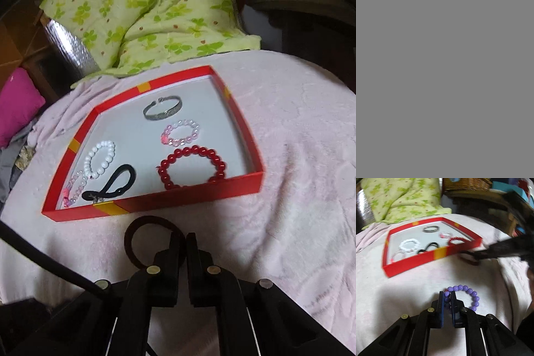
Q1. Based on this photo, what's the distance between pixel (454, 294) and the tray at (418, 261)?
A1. 10.5 centimeters

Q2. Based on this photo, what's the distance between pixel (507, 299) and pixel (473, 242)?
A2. 16.2 centimeters

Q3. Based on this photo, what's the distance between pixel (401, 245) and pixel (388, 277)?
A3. 11.0 centimeters

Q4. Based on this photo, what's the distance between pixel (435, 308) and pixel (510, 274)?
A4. 19.6 centimeters

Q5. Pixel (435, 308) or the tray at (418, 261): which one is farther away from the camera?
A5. The tray at (418, 261)

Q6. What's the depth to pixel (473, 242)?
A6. 20.9 centimeters

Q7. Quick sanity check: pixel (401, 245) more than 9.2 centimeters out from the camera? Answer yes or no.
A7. Yes

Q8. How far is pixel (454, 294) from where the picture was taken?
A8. 10.2 centimeters

